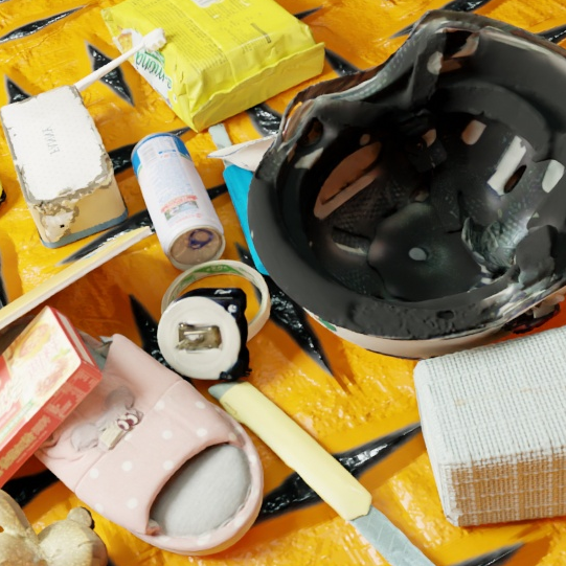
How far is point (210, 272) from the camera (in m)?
0.754
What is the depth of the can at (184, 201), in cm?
83.2
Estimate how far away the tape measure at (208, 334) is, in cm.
70.8
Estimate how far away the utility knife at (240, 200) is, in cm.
84.8
